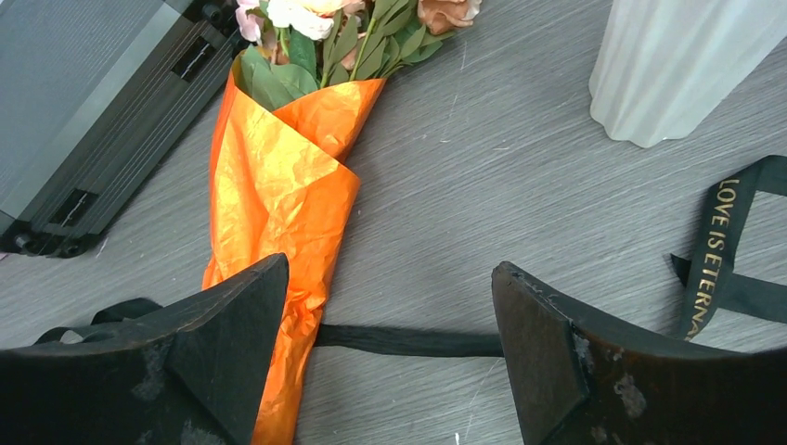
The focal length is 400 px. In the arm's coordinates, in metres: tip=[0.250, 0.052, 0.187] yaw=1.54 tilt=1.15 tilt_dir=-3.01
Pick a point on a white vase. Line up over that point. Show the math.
White vase: pixel (684, 46)
Spot straight below the gripper: (469, 297)
Gap right in the image ≈ 0.125 m
Gap up in the image ≈ 0.105 m
Image right, in the arm's axes = (cos(yaw), sin(yaw)) = (cos(1.54), sin(1.54)) = (0.031, 1.000)
Image up, in the arm's axes = (-sin(yaw), cos(yaw)) = (-1.000, 0.031)
Move = gap right · image right + gap up · image up = 0.125 · (0.031, 1.000) + 0.105 · (-1.000, 0.031) = (-0.101, 0.128) m
New position = tip + move = (0.250, 0.052) + (-0.101, 0.128) = (0.149, 0.180) m
Length of the move = √((-0.101)² + 0.128²) = 0.163 m
Lined up already (within 0.02 m)? 0.163 ≥ 0.02, so no
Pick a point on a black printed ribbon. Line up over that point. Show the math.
Black printed ribbon: pixel (741, 294)
Spot straight below the gripper: (469, 297)
Gap right in the image ≈ 0.175 m
Gap up in the image ≈ -0.002 m
Image right, in the arm's axes = (cos(yaw), sin(yaw)) = (cos(1.54), sin(1.54)) = (0.031, 1.000)
Image up, in the arm's axes = (-sin(yaw), cos(yaw)) = (-1.000, 0.031)
Move = gap right · image right + gap up · image up = 0.175 · (0.031, 1.000) + (-0.002) · (-1.000, 0.031) = (0.007, 0.175) m
New position = tip + move = (0.250, 0.052) + (0.007, 0.175) = (0.257, 0.227) m
Length of the move = √(0.007² + 0.175²) = 0.175 m
Lined up already (within 0.02 m)? 0.175 ≥ 0.02, so no
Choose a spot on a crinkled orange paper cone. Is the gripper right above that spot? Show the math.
Crinkled orange paper cone: pixel (282, 185)
Spot straight below the gripper: (469, 297)
Gap right in the image ≈ -0.113 m
Gap up in the image ≈ 0.074 m
Image right, in the arm's axes = (cos(yaw), sin(yaw)) = (cos(1.54), sin(1.54)) = (0.031, 1.000)
Image up, in the arm's axes = (-sin(yaw), cos(yaw)) = (-1.000, 0.031)
Move = gap right · image right + gap up · image up = -0.113 · (0.031, 1.000) + 0.074 · (-1.000, 0.031) = (-0.078, -0.111) m
New position = tip + move = (0.250, 0.052) + (-0.078, -0.111) = (0.172, -0.059) m
Length of the move = √((-0.078)² + (-0.111)²) = 0.136 m
Lined up (within 0.02 m)? 0.136 ≥ 0.02, so no
